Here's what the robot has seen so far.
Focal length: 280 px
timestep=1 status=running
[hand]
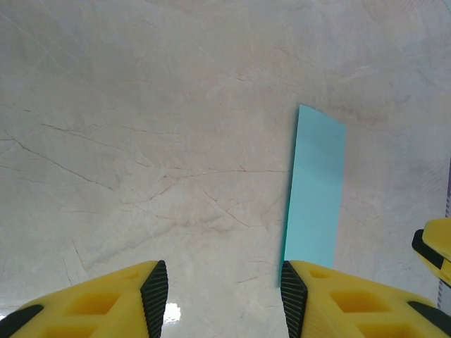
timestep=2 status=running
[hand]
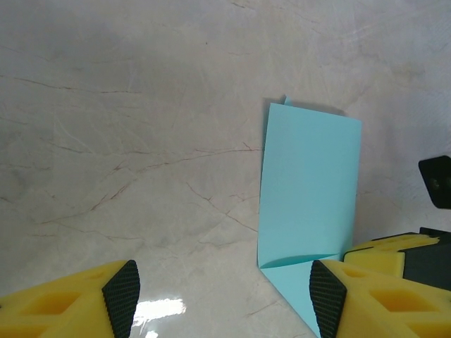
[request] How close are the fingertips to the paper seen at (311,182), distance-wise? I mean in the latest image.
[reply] That's about 11.9 centimeters.
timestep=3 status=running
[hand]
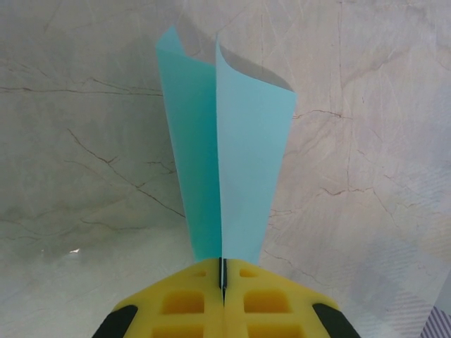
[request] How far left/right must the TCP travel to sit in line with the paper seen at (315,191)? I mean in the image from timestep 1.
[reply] Something like 10.5 centimeters to the right.
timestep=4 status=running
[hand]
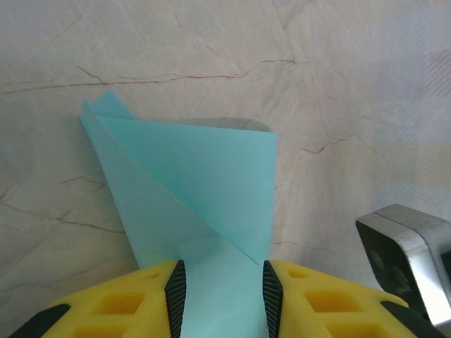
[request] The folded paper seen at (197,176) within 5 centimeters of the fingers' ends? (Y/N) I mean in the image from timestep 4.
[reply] Y
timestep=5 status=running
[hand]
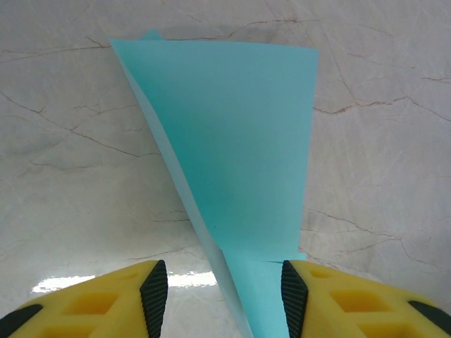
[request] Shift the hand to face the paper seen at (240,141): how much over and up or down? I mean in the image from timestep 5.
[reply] Jog 0.8 centimeters to the right and 2.5 centimeters up.
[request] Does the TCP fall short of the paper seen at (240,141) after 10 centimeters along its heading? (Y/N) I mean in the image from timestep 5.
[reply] N
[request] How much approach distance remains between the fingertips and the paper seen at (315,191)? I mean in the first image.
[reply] Close to 20.0 centimeters.
